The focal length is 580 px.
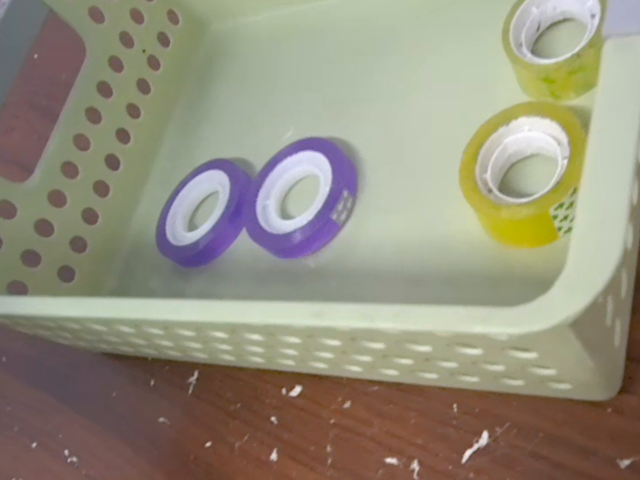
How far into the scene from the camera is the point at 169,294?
0.318 meters

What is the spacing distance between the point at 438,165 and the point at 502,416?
0.360 feet

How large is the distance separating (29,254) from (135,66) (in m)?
0.113

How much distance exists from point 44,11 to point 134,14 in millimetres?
44

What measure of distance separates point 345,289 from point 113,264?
5.90 inches

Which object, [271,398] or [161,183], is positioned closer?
[271,398]

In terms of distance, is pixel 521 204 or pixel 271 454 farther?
pixel 271 454

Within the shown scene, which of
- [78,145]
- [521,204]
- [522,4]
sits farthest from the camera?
[78,145]

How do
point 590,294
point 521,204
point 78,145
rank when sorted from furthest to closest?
point 78,145 > point 521,204 > point 590,294

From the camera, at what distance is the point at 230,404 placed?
265 millimetres

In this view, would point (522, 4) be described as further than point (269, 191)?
No

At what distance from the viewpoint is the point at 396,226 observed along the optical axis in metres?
0.252

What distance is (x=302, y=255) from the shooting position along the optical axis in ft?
0.902

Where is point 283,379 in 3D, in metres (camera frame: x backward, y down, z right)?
(-0.255, 0.056, -0.014)

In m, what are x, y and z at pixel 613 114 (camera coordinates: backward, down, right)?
(-0.115, -0.025, 0.062)

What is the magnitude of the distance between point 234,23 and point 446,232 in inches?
8.57

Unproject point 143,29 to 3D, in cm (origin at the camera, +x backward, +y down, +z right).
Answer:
(-37.1, -10.3, -8.7)

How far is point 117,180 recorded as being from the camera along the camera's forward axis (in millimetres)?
356

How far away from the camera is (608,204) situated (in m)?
0.106

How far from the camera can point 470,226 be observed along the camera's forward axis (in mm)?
228

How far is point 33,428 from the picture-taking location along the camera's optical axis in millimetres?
340

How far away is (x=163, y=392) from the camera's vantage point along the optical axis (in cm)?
29.4

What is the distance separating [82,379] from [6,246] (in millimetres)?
68
